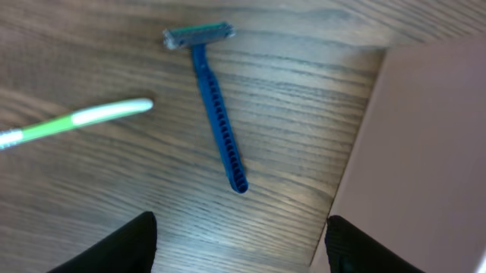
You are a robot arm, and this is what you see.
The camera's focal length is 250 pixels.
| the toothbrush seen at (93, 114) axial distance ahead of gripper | 3.1 inches. |
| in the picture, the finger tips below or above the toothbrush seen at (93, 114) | Below. |
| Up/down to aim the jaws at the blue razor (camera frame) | Up. |
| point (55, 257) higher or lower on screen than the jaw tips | Lower. |
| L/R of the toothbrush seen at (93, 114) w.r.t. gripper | Left. |
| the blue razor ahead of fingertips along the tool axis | 3.5 inches. |
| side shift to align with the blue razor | Left: 1.2 inches. |
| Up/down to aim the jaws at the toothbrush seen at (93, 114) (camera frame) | Up. |
